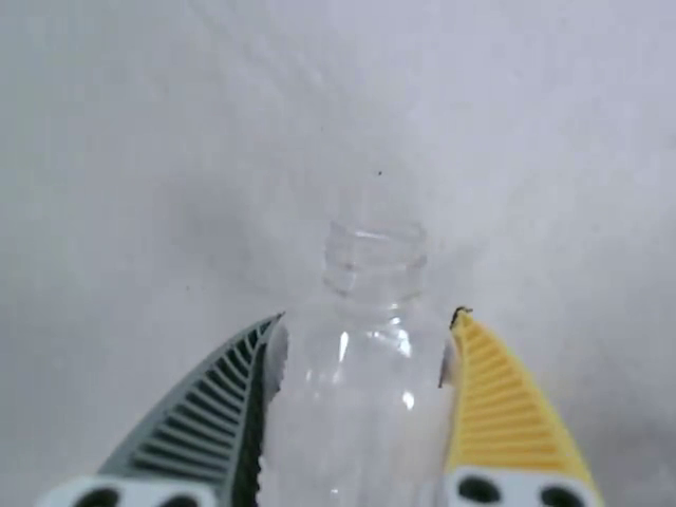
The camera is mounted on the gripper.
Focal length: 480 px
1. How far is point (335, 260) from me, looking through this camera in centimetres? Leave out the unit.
13.3
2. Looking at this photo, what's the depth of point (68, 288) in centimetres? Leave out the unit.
13.5
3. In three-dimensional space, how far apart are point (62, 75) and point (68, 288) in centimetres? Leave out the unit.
5.8
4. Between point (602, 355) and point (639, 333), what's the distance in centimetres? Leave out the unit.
1.3
